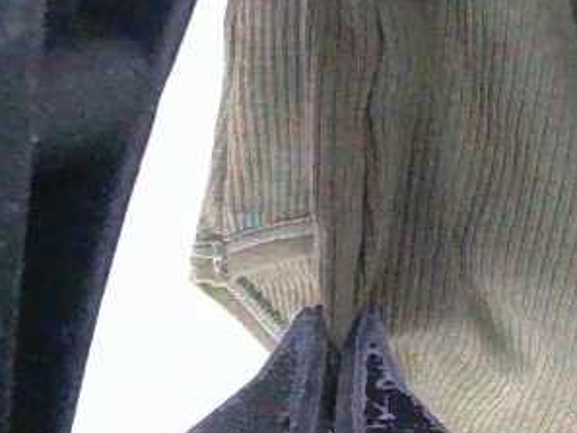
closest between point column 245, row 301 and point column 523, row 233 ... point column 523, row 233
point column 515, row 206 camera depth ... 15.4 cm
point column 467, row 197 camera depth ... 15.9 cm
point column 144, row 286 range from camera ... 20.7 cm
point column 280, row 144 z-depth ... 16.7 cm
